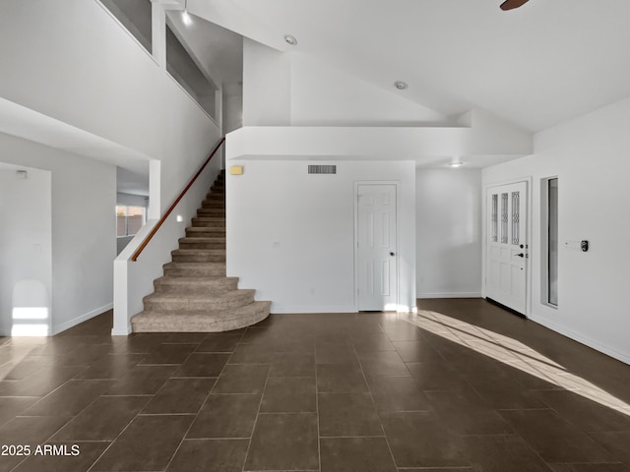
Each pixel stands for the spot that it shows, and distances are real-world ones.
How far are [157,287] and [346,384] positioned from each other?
141 inches

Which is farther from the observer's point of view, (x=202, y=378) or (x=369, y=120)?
(x=369, y=120)

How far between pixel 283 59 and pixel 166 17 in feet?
7.89

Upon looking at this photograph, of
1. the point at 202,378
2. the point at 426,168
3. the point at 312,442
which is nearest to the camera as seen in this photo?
the point at 312,442

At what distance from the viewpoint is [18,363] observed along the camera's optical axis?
3.57m

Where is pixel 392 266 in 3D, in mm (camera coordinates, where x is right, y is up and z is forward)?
(1330, -534, 5605)

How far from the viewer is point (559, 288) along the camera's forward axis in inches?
180

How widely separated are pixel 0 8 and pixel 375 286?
5.39 m

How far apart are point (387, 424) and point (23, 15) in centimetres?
457

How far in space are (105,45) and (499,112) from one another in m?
5.36

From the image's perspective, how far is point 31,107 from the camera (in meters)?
2.91

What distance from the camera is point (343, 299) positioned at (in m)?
5.57

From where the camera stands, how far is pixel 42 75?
9.86 feet

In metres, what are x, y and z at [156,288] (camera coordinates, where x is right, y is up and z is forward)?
(-2.55, -0.84, 5.22)

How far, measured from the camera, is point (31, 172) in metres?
4.34

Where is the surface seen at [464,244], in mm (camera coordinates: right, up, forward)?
(2995, -168, 6539)

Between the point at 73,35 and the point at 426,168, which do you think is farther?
the point at 426,168

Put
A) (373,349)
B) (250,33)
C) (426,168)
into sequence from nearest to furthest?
(373,349) < (250,33) < (426,168)

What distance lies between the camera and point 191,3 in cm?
517

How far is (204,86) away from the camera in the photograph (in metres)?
9.61

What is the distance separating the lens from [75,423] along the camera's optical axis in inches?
98.9

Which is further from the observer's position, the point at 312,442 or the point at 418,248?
the point at 418,248

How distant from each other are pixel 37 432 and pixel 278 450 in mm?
1806
